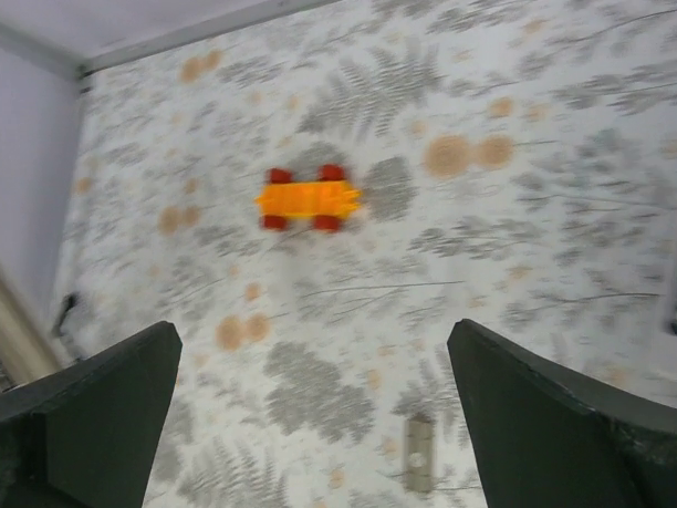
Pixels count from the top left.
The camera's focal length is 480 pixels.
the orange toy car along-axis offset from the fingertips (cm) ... 25.8
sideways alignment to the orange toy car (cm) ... right by 0.7
